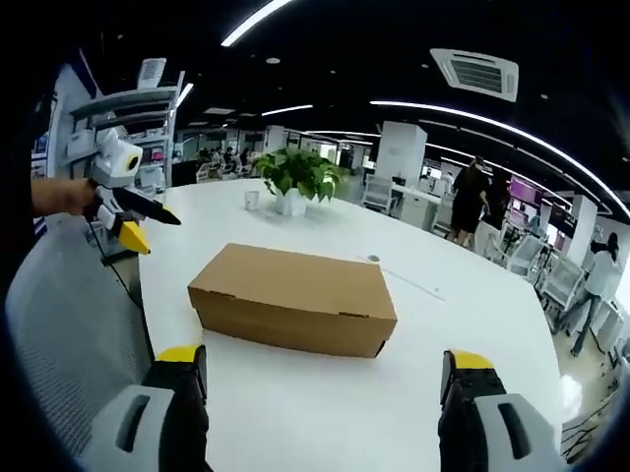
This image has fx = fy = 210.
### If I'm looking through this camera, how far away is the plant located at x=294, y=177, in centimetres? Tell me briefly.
The depth of the plant located at x=294, y=177 is 77.2 centimetres.

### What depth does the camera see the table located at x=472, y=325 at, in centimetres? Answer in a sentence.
From where the picture was taken, the table located at x=472, y=325 is about 37.9 centimetres away.

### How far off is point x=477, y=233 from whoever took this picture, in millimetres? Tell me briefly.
The camera is separated from point x=477, y=233 by 2198 millimetres.

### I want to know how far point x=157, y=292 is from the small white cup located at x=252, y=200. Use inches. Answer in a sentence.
The Euclidean distance from point x=157, y=292 to the small white cup located at x=252, y=200 measures 25.8 inches.

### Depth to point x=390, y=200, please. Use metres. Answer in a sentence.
In this image, the depth of point x=390, y=200 is roughly 3.216 metres.

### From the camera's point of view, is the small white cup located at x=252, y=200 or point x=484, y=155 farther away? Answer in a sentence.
Ranking point x=484, y=155 and the small white cup located at x=252, y=200 by depth, the farther comes out as point x=484, y=155.

